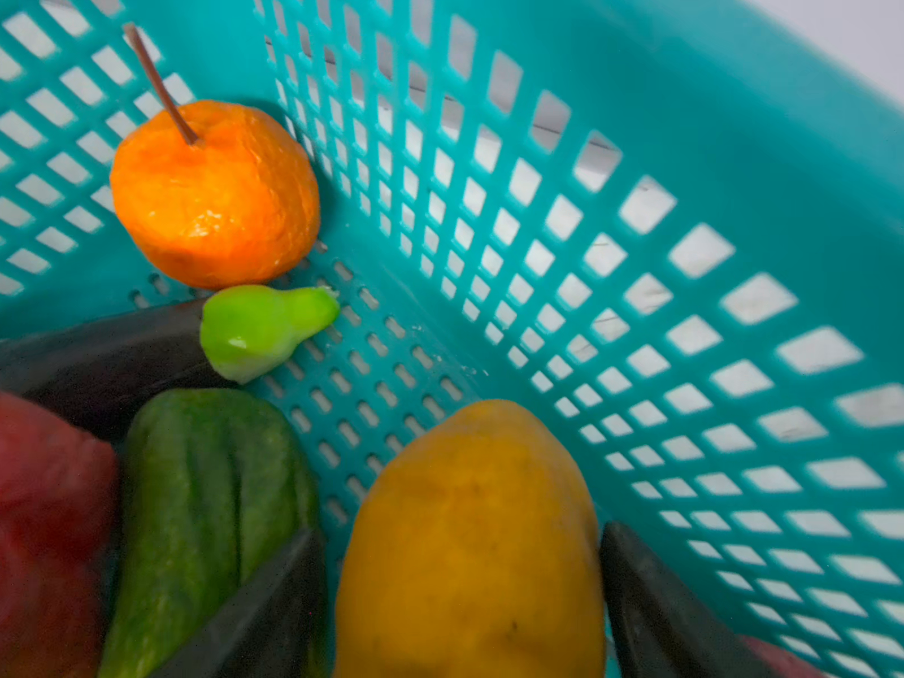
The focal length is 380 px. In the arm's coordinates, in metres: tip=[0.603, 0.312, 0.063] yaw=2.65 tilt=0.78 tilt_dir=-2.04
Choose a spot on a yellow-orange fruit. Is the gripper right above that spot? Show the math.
Yellow-orange fruit: at (466, 499)
Spot straight below the gripper: (451, 545)
Offset right in the picture ≈ 0.003 m
Offset up in the picture ≈ 0.012 m
Picture right, in the arm's axes = (cos(yaw), sin(yaw)) = (cos(2.65), sin(2.65)) = (-0.882, 0.472)
Picture up, in the arm's axes = (-sin(yaw), cos(yaw)) = (-0.472, -0.882)
Move = offset right × picture right + offset up × picture up = 0.003 × (-0.882, 0.472) + 0.012 × (-0.472, -0.882) = (-0.008, -0.009) m
New position = tip + move = (0.603, 0.312) + (-0.008, -0.009) = (0.595, 0.303) m
Distance to move = √((-0.008)² + (-0.009)²) = 0.012 m
Lined up (within 0.02 m)? 0.012 < 0.02, so yes
